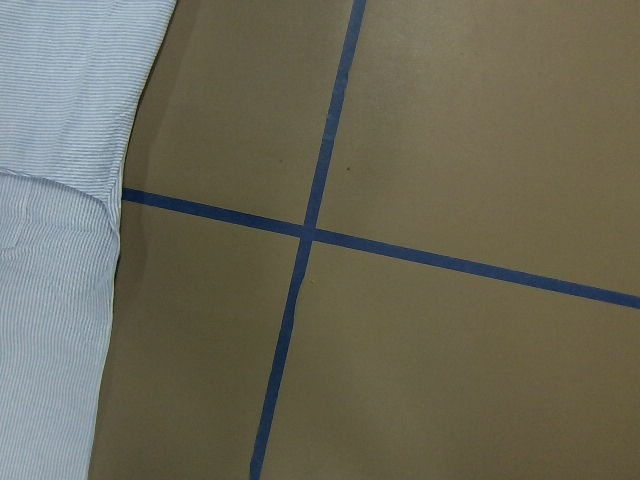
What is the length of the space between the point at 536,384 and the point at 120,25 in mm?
437

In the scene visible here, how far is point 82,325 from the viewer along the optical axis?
0.366 m

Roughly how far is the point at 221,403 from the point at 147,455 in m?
0.072

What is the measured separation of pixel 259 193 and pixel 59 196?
155 millimetres

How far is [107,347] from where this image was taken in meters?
0.365

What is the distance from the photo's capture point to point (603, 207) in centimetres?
37.9

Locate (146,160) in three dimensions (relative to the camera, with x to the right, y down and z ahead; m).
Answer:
(-0.139, -0.062, 0.367)

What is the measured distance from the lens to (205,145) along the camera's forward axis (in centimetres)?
36.8

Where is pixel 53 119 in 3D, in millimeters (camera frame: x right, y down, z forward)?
(-207, -92, 357)

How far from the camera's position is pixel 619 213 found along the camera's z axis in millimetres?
379

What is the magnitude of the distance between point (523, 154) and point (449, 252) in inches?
3.94

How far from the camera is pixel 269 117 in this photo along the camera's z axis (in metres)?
0.370

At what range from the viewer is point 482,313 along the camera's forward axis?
376 millimetres

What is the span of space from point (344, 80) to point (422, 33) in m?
0.074

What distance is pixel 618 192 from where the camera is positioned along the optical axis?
379 millimetres

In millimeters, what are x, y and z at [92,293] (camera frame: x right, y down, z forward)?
(-180, 43, 364)

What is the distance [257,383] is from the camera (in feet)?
1.217

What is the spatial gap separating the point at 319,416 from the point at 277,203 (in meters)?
0.175
